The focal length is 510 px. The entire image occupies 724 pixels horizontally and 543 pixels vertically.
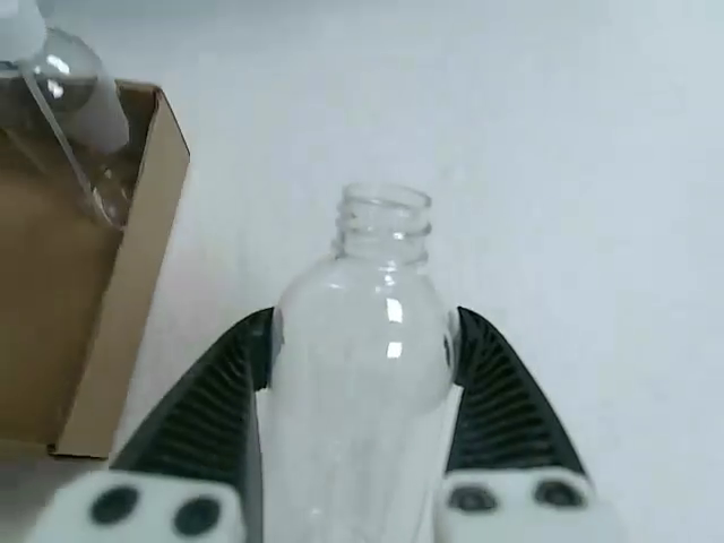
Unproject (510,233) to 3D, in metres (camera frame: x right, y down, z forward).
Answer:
(0.079, -0.022, 0.292)

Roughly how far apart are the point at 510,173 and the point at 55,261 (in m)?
0.255

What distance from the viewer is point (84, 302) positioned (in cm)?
25.2

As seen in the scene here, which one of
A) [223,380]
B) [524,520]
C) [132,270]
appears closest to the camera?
[524,520]

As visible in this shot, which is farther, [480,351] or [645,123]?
[645,123]

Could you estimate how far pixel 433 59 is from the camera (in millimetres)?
341

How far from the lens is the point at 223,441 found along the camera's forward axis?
9.0 cm

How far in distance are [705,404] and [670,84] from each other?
0.222 m

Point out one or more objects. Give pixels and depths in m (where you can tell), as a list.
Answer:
- clear bottle (368, 328)
- topped bottle (68, 95): 0.188 m

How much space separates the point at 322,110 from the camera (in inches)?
12.27

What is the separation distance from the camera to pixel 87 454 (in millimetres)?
210

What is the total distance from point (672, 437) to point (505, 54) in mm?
256

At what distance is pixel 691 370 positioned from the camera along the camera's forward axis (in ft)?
0.872

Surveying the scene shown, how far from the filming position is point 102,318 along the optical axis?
209 millimetres

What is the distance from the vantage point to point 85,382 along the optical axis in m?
0.201

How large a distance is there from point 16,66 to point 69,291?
0.390 ft

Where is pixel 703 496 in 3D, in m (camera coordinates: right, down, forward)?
(0.154, 0.105, 0.237)

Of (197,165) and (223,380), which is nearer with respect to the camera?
(223,380)
